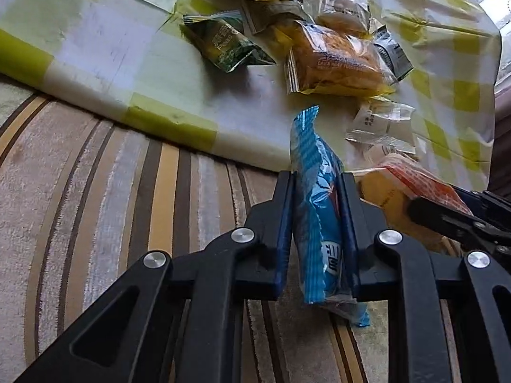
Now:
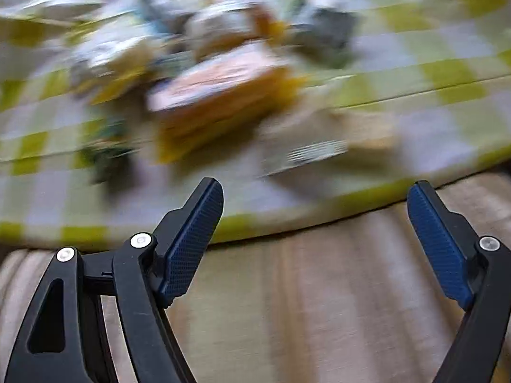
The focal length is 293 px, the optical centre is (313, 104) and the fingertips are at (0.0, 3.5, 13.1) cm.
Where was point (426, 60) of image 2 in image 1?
[427, 118]
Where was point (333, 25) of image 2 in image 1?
[397, 61]
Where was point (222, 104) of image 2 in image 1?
[355, 77]
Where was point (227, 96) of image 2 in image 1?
[361, 73]
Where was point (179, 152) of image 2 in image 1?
[308, 90]
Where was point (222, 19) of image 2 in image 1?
[356, 9]
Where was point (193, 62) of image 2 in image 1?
[315, 20]
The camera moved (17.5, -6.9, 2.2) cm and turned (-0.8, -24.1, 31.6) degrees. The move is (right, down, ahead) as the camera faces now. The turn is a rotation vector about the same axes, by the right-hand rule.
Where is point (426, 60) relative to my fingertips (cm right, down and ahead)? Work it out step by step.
Match in image 1: (427, 118)
Lens distortion: small
With the camera's turn undone = (427, 118) rotated by (0.8, 24.1, -31.6) degrees = (587, -4)
Parallax in x = 587 - 426 = 161 px
Pixels from centre = 587 - 313 = 274 px
Depth = (focal length · move right - pixels from centre · move ahead) / parallax = (293 · 17.5 - 274 · 2.2) / 161 = (5127.5 - 602.8) / 161 = 4524.7 / 161 = 28.1 cm
Right of the camera ≈ 11.5 cm
Down from the camera ≈ -4.5 cm
Offset = (right, down, depth) - fingertips = (11.5, -4.5, 28.1) - (0.0, 3.5, 13.1) = (11.5, -8.0, 15.0) cm
Between the fingers? no
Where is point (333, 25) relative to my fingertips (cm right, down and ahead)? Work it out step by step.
Match in image 1: (397, 61)
Lens distortion: small
With the camera's turn undone = (397, 61) rotated by (0.8, 24.1, -31.6) degrees = (503, -37)
Parallax in x = 503 - 333 = 170 px
Pixels from centre = 503 - 313 = 190 px
Depth = (focal length · move right - pixels from centre · move ahead) / parallax = (293 · 17.5 - 190 · 2.2) / 170 = (5127.5 - 418) / 170 = 4709.5 / 170 = 27.7 cm
Right of the camera ≈ 1.9 cm
Down from the camera ≈ -7.7 cm
Offset = (right, down, depth) - fingertips = (1.9, -7.7, 27.7) - (0.0, 3.5, 13.1) = (1.9, -11.2, 14.6) cm
Between the fingers? no
